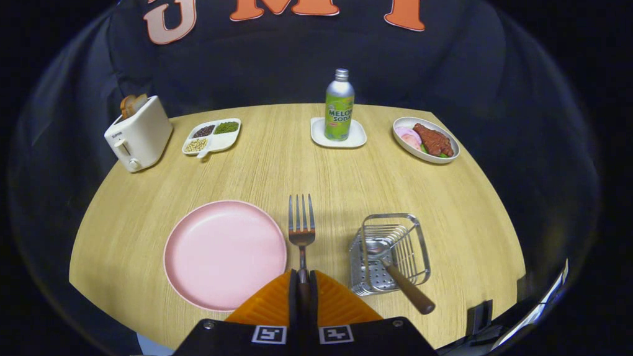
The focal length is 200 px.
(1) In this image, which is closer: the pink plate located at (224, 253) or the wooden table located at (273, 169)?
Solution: The pink plate
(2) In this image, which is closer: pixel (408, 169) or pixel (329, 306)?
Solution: Pixel (329, 306)
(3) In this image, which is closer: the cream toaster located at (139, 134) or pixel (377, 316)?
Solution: Pixel (377, 316)
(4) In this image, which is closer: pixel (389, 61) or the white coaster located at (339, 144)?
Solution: The white coaster located at (339, 144)
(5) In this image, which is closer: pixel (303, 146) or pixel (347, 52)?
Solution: Pixel (303, 146)
